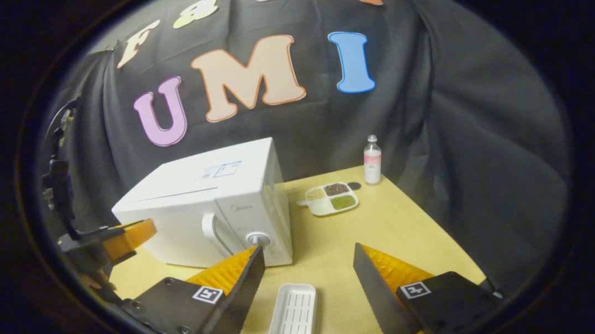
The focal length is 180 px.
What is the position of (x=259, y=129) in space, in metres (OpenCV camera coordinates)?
(-0.135, -0.153, 0.607)

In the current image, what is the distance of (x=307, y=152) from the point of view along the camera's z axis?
67.0cm

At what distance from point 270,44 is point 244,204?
0.579 metres

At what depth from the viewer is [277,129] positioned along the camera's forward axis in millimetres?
616

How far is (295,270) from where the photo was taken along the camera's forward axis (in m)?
0.335

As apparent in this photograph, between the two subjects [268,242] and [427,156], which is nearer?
[268,242]

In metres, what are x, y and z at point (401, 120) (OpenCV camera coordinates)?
(0.444, -0.233, 0.642)

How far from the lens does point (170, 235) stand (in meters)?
0.275

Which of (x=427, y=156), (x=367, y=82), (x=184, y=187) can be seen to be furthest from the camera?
(x=427, y=156)

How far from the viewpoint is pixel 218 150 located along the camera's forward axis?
18.82 inches

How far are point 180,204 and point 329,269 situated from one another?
0.338 meters

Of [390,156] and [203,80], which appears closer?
[203,80]

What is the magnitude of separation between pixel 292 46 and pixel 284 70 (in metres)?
0.114

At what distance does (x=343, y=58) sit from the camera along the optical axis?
0.507 meters

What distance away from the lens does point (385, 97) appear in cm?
58.6

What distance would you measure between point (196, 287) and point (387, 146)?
79.0cm

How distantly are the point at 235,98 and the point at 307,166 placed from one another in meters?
0.399

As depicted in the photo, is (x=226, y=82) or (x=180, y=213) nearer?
(x=180, y=213)

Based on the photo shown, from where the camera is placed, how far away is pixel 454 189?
601 mm

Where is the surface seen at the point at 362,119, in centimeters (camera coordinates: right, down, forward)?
(25.0, -21.3, 62.8)

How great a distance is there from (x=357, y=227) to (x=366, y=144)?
40.1 centimetres

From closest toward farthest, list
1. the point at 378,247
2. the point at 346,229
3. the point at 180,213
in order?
the point at 180,213
the point at 378,247
the point at 346,229

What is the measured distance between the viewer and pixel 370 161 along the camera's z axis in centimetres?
54.5
